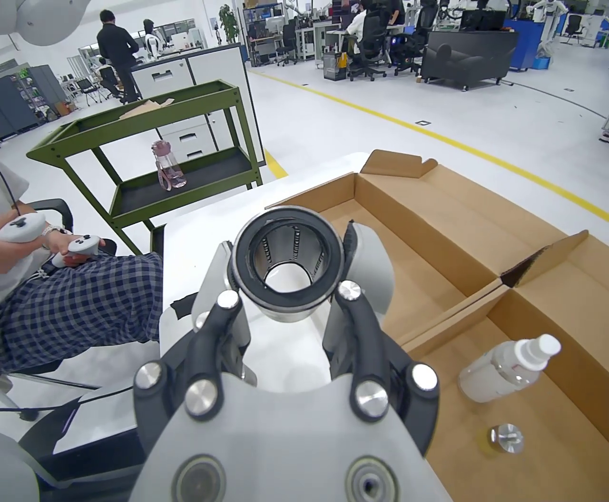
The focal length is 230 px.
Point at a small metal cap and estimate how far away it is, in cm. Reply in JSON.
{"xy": [507, 437], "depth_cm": 18.0}
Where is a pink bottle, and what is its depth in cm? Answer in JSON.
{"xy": [169, 166], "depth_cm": 103.4}
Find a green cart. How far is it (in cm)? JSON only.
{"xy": [142, 189], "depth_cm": 110.8}
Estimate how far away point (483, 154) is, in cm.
165.9
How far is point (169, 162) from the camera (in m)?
1.027
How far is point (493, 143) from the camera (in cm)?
176.8
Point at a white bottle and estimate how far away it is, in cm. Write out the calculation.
Location: (503, 371)
Edges: (500, 343), (520, 390)
Apparent size = √((520 - 500)² + (390 - 343)²) = 51 px
Real size ≈ 4.2 cm
Depth = focal length · real size / apparent size = 230 · 4.2 / 51 = 18.9 cm
